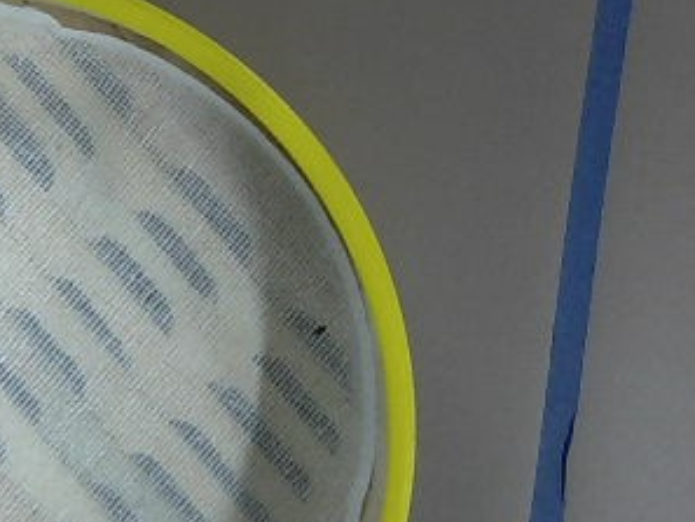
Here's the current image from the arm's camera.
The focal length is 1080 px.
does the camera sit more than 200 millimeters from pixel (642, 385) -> yep
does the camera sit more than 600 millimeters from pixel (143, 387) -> nope
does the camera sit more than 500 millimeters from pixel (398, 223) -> nope
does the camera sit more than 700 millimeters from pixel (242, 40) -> nope
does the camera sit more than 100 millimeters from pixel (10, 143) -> yep
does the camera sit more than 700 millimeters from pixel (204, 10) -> nope
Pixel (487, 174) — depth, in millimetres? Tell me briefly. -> 316 millimeters, roughly.
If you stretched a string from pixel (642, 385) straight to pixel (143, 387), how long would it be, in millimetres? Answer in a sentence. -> It comes to 147 millimeters.
